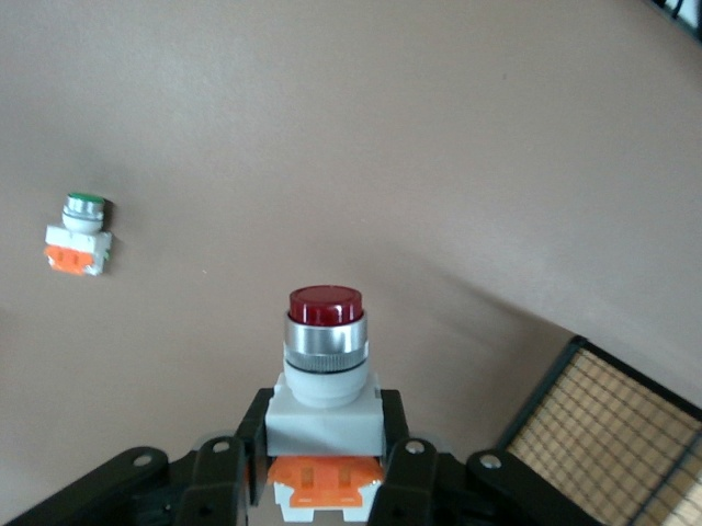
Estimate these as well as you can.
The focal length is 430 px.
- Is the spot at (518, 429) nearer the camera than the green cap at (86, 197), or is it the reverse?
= green cap at (86, 197)
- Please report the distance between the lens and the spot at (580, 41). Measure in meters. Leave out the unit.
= 0.364
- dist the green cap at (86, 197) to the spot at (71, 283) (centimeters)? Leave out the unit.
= 8.1
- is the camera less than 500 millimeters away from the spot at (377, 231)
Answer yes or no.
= yes
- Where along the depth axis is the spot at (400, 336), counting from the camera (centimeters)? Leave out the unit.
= 40.8
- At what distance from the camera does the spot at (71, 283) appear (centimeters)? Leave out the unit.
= 37.0
